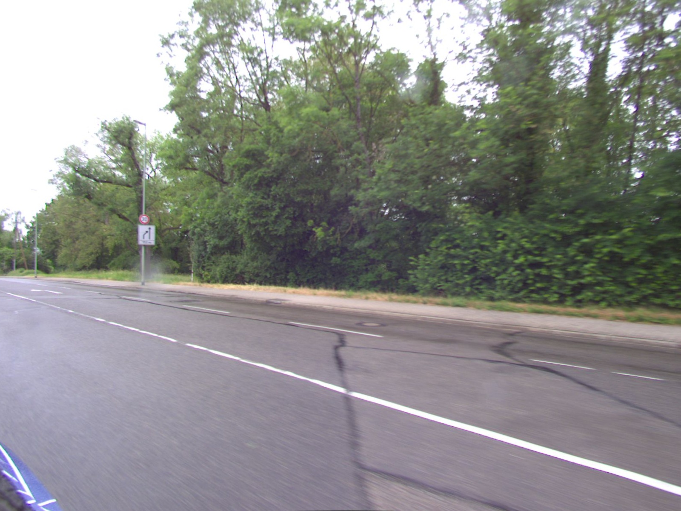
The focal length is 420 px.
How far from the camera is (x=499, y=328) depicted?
1024 centimetres

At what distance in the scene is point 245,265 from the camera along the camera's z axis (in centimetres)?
2553

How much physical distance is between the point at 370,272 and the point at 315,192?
5.96m

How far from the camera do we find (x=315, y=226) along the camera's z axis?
21056mm

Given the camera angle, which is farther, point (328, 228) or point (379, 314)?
point (328, 228)

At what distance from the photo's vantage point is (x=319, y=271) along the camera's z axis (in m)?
24.3

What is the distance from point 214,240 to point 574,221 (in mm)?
21306

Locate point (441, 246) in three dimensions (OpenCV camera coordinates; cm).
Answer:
(388, -33, 1623)

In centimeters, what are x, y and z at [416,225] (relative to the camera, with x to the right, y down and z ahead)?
(332, -128, 1853)

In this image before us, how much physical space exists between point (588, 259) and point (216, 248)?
21.4 meters

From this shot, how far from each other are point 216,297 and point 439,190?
11.1 meters

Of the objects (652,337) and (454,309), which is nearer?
(652,337)

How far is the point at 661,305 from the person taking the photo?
36.2ft

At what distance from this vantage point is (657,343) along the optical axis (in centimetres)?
795

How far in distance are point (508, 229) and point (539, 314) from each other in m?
3.02

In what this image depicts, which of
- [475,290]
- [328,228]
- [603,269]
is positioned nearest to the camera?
[603,269]

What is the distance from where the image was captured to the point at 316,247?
22.7 meters

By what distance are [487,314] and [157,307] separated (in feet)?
36.0

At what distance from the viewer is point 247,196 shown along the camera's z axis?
21.7 m

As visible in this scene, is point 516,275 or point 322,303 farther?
point 322,303

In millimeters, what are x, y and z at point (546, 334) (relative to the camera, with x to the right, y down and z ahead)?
(4454, 1668, 9097)

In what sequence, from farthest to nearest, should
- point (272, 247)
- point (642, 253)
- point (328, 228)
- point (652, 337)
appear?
point (272, 247) → point (328, 228) → point (642, 253) → point (652, 337)

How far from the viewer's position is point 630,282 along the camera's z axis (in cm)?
1150
